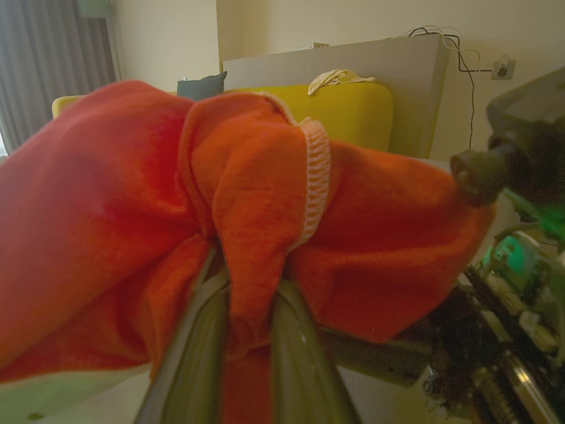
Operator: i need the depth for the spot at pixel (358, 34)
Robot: 176 cm.
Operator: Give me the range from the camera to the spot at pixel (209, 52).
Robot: 217 cm.
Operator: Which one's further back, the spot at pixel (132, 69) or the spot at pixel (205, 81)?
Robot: The spot at pixel (132, 69).
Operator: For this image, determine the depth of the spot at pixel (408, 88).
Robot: 139 cm.
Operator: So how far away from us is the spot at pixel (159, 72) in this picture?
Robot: 261 cm.
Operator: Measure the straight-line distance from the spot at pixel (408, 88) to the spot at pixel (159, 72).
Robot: 227 cm.
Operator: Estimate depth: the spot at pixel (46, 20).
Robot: 244 cm.
